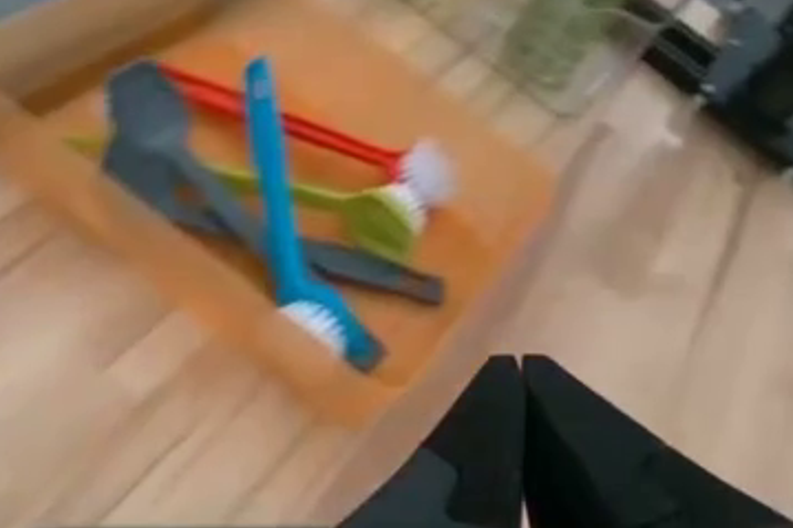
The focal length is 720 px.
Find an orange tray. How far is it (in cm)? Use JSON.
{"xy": [204, 7], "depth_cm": 45.0}
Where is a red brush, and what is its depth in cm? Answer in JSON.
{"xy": [416, 166], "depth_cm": 42.0}
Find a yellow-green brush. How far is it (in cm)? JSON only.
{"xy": [381, 210], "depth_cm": 39.9}
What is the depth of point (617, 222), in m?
0.526
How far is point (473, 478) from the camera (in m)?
0.068
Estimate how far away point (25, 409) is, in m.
0.304
